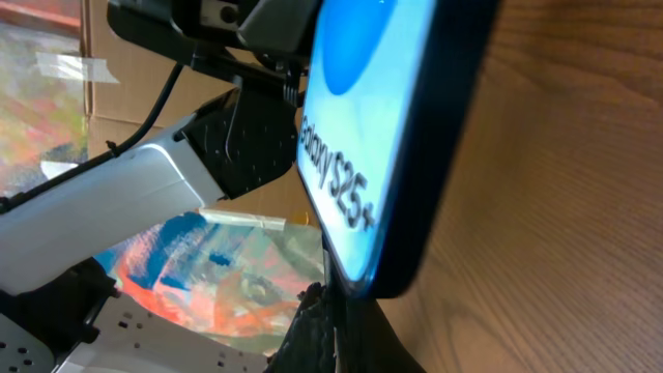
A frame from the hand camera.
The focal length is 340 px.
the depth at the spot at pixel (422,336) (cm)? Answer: 36.6 cm.
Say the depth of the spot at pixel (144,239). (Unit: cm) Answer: 94.0 cm.
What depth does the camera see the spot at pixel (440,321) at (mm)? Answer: 337 mm.
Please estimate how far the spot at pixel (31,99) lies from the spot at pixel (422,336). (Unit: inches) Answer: 37.1 in.
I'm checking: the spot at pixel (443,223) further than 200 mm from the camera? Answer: Yes.
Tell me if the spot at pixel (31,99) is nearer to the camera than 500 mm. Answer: No.
